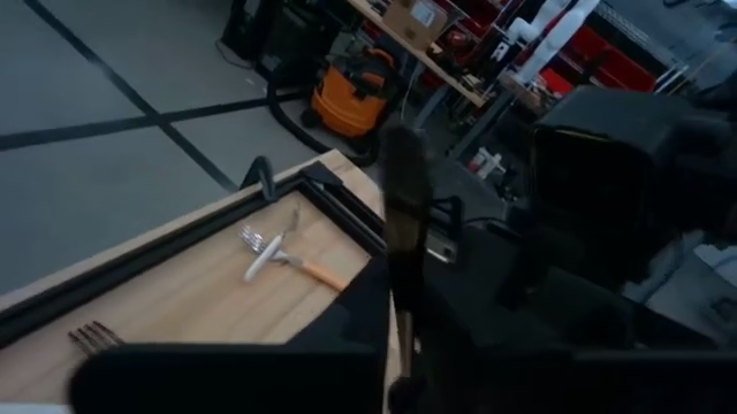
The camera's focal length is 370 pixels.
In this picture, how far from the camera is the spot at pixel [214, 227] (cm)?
45.1 cm.
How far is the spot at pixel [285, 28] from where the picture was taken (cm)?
253.2 cm.
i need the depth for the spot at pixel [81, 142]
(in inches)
57.8 in.
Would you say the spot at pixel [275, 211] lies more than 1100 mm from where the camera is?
No.
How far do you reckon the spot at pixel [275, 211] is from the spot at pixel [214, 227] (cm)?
10.4 cm.
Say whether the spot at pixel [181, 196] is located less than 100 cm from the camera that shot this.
No.
